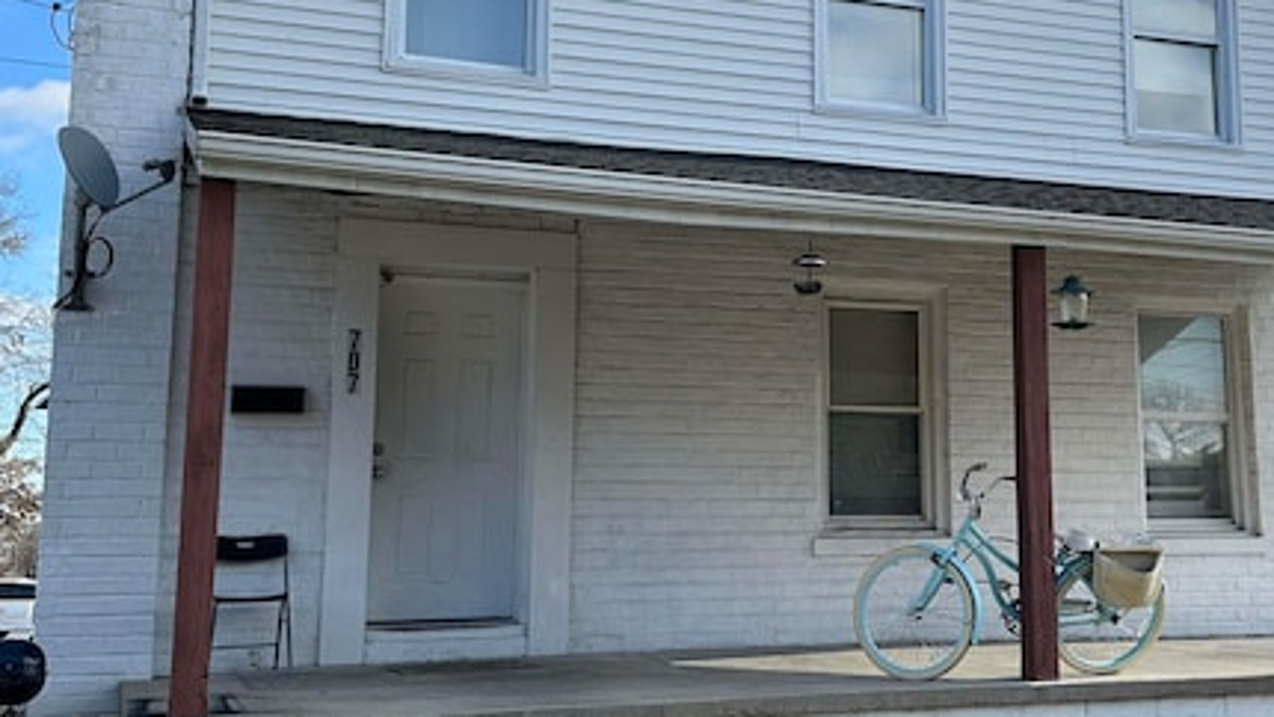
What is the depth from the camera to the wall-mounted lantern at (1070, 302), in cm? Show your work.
Opposite edges: (1073, 274), (1073, 331)
True span across the line of sight ≈ 35.5 cm
Apparent span = 331 − 274 = 57 px
Focal length ≈ 1440 px
Distance from the camera = focal length × true span / apparent span = 1440 × 35.5 / 57 = 896.8 cm
